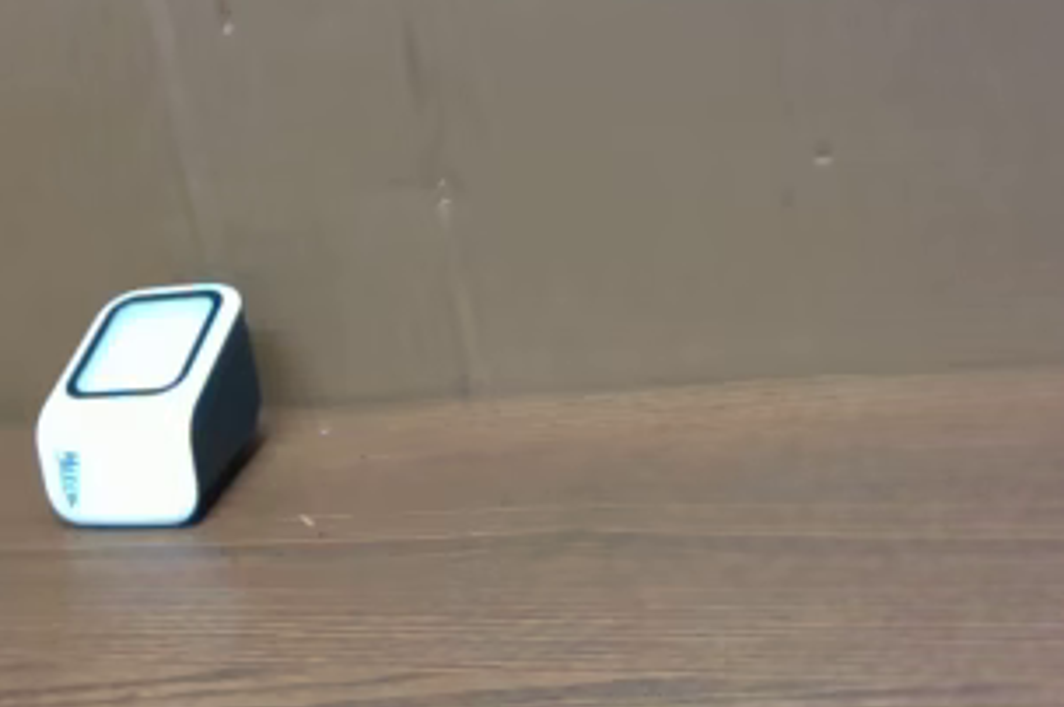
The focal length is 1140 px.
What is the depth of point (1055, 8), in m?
0.500
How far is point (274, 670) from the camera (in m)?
0.450
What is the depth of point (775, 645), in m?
0.405
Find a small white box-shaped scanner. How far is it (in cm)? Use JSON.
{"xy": [152, 407], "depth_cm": 56.5}
